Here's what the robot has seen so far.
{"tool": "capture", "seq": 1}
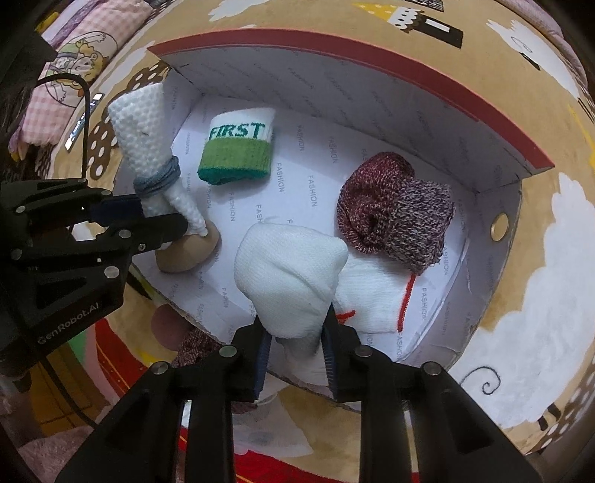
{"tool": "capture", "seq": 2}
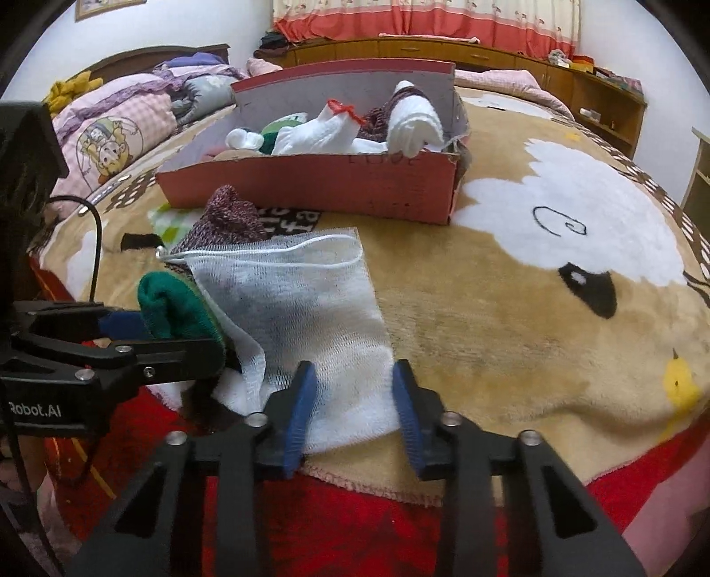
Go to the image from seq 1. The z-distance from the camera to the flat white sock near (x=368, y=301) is twelve centimetres.
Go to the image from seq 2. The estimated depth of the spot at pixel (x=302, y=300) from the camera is thirteen centimetres.
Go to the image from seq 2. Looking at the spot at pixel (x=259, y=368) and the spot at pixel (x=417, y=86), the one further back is the spot at pixel (x=417, y=86).
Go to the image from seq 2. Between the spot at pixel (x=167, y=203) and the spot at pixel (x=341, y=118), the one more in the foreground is the spot at pixel (x=341, y=118).
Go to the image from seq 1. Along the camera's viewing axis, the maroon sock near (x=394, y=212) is ten centimetres out.
